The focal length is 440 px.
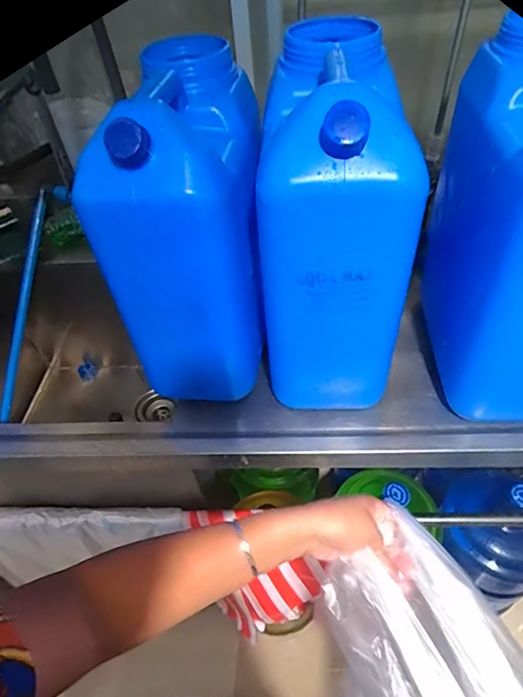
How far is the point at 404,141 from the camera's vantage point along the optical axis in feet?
1.274

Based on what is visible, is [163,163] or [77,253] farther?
[77,253]

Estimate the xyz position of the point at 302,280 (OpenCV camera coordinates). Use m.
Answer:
(0.044, -0.075, 0.483)

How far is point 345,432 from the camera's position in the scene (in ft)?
2.131

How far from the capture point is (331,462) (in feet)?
2.088

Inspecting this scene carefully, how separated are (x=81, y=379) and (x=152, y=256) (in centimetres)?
93.5

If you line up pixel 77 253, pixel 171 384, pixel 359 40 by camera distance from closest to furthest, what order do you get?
pixel 359 40
pixel 171 384
pixel 77 253

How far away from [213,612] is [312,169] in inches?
55.04

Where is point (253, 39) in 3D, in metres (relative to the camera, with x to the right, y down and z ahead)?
(-0.015, -0.602, 0.862)

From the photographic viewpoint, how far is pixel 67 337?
4.582 ft

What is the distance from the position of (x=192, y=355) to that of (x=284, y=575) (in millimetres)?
568

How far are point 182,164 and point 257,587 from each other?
2.875 feet

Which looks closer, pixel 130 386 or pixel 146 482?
pixel 146 482

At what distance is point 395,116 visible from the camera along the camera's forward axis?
0.386m

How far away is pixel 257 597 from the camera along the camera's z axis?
0.973 metres

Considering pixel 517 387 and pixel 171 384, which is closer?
pixel 517 387

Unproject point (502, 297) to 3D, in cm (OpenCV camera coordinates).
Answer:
(26.7, -5.7, 49.2)

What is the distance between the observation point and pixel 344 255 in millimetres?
446

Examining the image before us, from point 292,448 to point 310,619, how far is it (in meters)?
0.819

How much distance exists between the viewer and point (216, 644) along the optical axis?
1.361 meters

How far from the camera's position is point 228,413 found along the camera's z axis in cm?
69.1

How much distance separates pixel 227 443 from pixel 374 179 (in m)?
0.421

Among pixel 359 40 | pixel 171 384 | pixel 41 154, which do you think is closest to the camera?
pixel 359 40
